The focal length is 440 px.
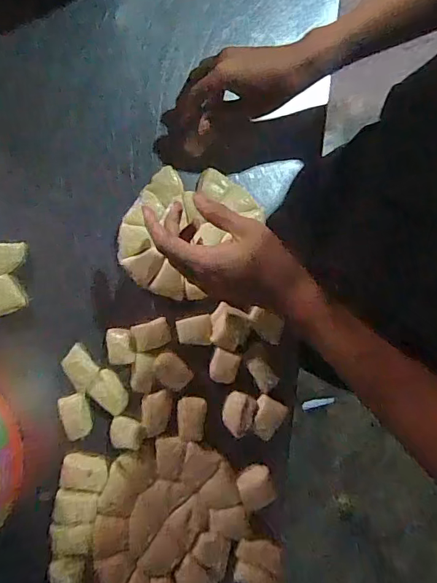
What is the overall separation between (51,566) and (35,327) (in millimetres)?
232

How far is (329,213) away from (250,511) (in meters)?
0.324

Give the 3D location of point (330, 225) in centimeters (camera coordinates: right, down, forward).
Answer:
(12.6, -7.9, 51.7)

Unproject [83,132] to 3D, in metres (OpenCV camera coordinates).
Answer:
(-0.169, -0.199, 0.511)

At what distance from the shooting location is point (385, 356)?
0.404 m

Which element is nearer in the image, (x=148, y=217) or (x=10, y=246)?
(x=148, y=217)

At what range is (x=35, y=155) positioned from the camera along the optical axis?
50.6 cm

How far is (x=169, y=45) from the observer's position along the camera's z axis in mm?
518

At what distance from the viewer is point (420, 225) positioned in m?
0.478

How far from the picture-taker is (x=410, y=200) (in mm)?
481

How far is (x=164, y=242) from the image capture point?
1.283ft

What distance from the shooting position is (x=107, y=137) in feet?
1.678

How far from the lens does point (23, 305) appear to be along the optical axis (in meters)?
0.485

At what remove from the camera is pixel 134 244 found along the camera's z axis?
49.0 cm

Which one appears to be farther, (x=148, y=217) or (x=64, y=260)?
(x=64, y=260)

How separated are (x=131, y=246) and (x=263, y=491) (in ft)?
0.931

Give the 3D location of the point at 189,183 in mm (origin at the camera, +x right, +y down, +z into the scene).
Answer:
(-35, -129, 505)

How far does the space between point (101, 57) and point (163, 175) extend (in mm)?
183

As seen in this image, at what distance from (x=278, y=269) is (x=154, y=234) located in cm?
11.3

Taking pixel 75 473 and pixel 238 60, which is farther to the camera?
pixel 75 473

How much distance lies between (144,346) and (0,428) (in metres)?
0.159
